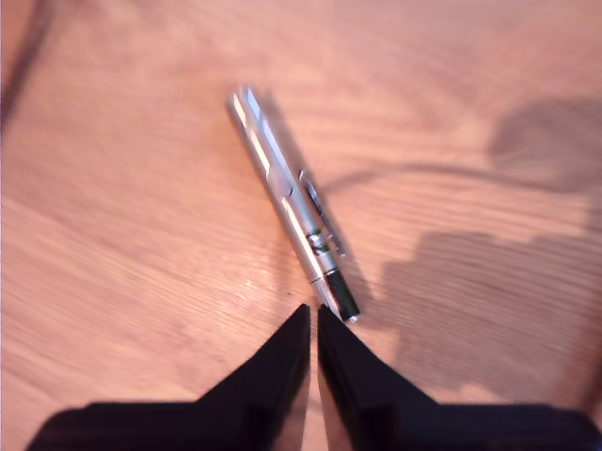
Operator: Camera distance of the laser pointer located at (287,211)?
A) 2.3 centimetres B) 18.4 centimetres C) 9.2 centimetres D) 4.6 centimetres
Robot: B)
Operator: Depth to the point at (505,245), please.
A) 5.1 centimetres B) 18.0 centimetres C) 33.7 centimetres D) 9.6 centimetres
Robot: B)
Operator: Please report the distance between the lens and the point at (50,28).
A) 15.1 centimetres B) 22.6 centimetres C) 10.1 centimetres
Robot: B)
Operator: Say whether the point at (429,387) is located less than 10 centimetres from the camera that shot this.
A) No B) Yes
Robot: A)
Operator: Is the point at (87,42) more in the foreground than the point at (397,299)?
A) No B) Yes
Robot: A)
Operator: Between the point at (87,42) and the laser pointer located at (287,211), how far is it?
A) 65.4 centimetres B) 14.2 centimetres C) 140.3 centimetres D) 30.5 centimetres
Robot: B)
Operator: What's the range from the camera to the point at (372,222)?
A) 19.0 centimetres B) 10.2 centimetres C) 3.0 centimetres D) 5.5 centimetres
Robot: A)
